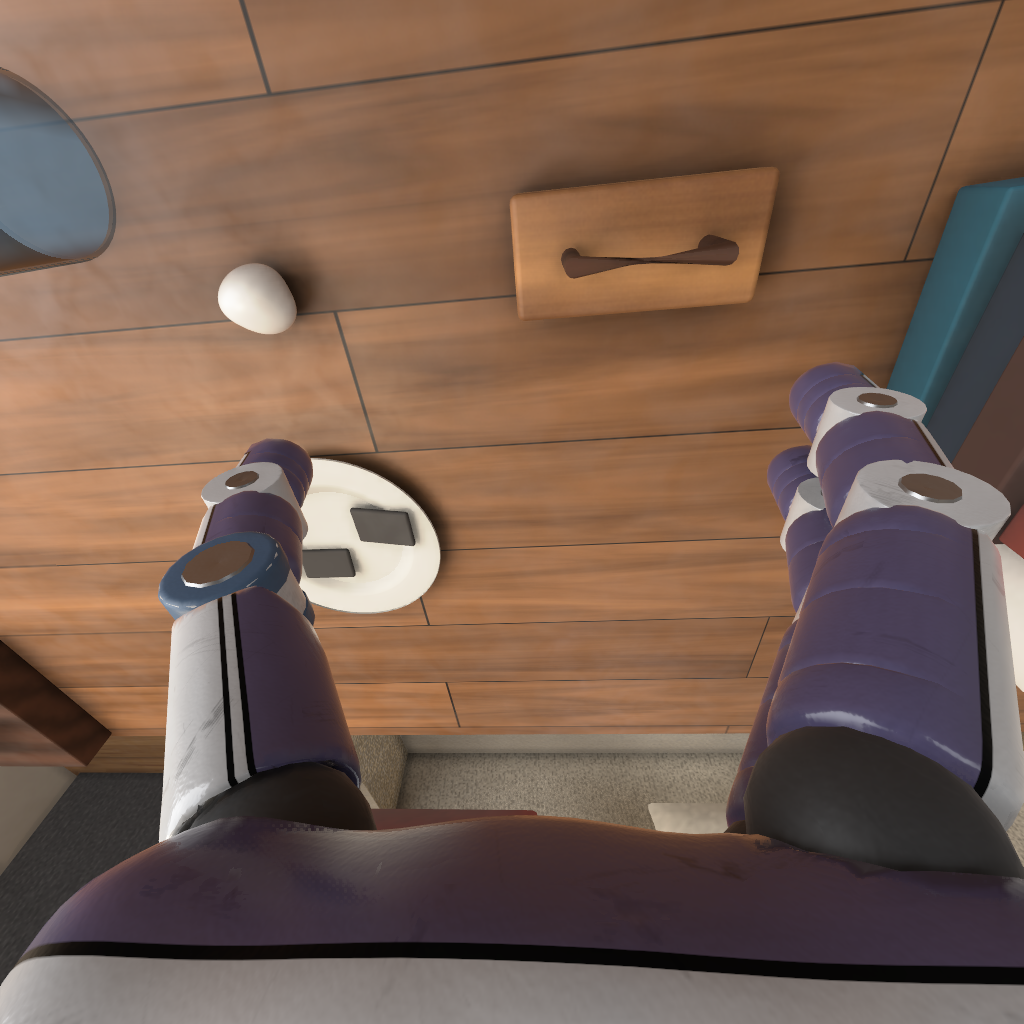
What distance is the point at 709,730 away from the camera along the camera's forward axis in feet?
1.815

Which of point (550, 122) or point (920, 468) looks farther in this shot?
point (550, 122)

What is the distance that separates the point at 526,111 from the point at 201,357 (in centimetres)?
24.8

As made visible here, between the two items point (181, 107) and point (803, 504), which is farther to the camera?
point (181, 107)

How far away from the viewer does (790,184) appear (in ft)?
0.763

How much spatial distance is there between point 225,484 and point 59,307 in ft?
1.012

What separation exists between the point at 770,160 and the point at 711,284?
0.063m

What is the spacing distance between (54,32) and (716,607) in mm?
559

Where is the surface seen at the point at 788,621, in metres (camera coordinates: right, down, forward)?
(0.267, 0.106, 0.430)

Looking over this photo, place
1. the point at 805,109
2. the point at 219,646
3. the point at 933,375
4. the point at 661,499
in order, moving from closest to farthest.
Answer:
the point at 219,646, the point at 805,109, the point at 933,375, the point at 661,499

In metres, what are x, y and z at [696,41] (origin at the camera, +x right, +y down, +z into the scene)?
(0.084, -0.214, 0.203)

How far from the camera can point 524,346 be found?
0.287 m

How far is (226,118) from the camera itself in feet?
0.742

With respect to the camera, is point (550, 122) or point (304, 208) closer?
point (550, 122)

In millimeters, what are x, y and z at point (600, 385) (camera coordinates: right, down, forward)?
(60, -85, 300)

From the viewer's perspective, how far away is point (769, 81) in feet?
0.690

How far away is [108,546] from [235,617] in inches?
18.48

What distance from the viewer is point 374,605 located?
42.3 cm

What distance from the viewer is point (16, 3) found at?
0.673 ft

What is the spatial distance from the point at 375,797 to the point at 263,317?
1243 mm

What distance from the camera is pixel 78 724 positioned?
57.6cm

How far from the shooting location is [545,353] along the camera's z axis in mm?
289

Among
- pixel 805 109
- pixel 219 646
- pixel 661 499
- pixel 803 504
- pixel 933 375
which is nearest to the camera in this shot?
pixel 219 646
